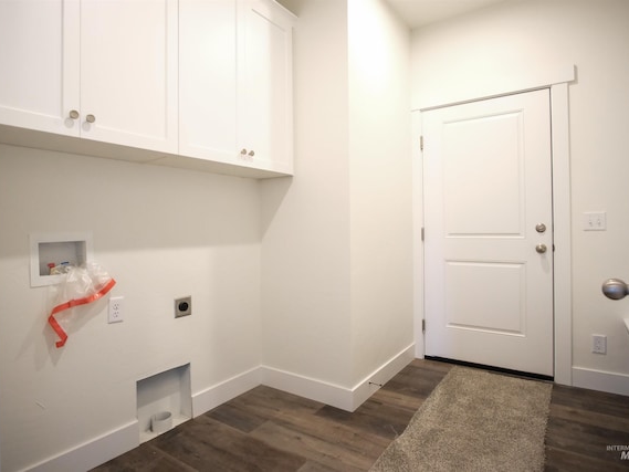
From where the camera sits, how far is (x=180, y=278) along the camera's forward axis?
77.4 inches

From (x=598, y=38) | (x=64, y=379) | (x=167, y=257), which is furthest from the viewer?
(x=598, y=38)

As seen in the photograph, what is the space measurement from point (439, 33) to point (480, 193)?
132cm

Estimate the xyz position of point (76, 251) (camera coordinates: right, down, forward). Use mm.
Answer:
(-1103, 72, 1596)

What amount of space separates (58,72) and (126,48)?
0.30 metres

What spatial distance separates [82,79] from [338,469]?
1928 millimetres

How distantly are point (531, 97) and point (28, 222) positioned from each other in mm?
3031

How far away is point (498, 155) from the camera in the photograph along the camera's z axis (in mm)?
2600

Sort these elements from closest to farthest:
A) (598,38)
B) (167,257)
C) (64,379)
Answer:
(64,379) < (167,257) < (598,38)

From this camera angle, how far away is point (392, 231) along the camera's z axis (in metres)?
2.62

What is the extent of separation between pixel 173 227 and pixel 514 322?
2.43m

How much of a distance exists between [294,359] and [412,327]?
1135 millimetres

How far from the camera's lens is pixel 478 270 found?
2.70 meters

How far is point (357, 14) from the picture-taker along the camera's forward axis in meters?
2.17

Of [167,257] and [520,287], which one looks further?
[520,287]

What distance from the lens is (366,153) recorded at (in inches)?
89.6

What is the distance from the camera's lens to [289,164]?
2276mm

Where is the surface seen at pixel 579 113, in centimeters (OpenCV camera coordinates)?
(174, -81, 234)

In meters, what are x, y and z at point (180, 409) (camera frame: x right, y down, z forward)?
(-0.78, 1.01, 2.02)

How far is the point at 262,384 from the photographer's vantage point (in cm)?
244

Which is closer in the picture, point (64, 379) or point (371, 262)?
point (64, 379)

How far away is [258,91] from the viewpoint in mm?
2061

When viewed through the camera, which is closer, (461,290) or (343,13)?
(343,13)
